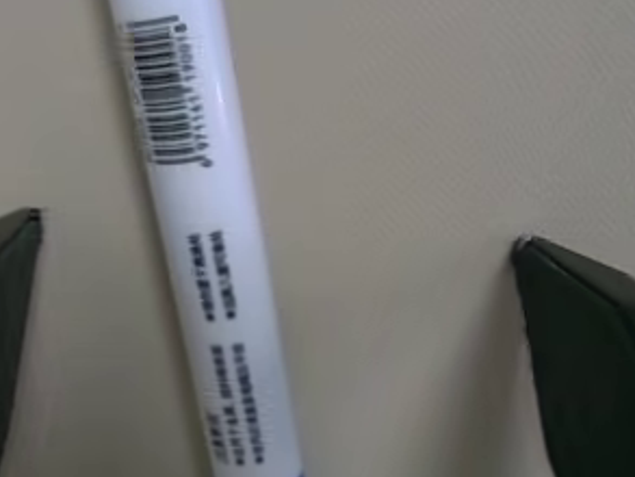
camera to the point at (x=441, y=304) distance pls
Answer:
Its depth is about 14.5 cm.
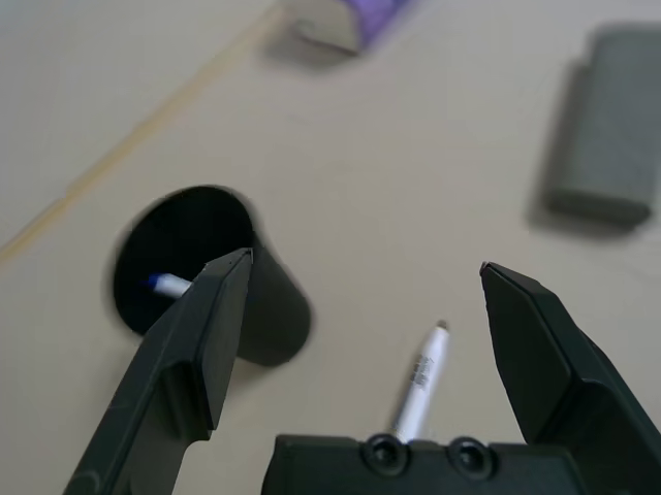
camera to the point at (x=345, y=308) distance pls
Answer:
Its depth is about 29.3 cm.
